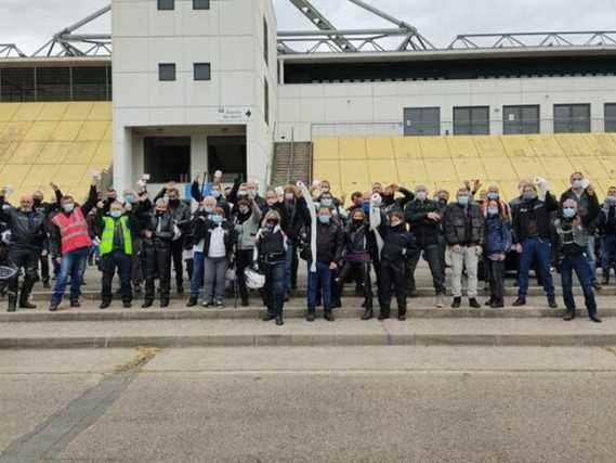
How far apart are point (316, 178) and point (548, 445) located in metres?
25.3

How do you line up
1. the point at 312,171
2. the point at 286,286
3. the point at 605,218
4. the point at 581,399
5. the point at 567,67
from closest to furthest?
1. the point at 581,399
2. the point at 286,286
3. the point at 605,218
4. the point at 312,171
5. the point at 567,67

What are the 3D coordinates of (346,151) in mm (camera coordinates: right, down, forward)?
(2109, -4336, 31830)

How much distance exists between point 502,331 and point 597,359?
1.44 m

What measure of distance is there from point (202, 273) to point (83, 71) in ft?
106

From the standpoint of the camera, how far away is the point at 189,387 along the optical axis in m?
6.25

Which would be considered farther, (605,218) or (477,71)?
(477,71)

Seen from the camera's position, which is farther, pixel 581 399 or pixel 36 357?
pixel 36 357

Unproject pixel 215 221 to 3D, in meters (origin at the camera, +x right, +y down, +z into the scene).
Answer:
(-1.55, -0.16, 9.90)

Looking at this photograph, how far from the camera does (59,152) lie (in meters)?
31.3

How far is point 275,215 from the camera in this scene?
30.7 ft

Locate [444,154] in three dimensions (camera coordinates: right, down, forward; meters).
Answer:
(7.20, -4.06, 31.04)

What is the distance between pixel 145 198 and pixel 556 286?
801cm

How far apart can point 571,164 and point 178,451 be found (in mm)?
29434

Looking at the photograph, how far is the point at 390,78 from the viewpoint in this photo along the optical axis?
40.1 metres

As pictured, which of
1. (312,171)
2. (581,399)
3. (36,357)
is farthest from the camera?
(312,171)

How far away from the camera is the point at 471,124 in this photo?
116 ft

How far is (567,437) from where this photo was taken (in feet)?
15.3

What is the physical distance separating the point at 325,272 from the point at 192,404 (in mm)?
4114

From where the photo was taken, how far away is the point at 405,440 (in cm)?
466

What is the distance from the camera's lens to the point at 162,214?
10334 mm

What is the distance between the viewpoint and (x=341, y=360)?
7.37m

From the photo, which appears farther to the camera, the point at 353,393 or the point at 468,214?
the point at 468,214
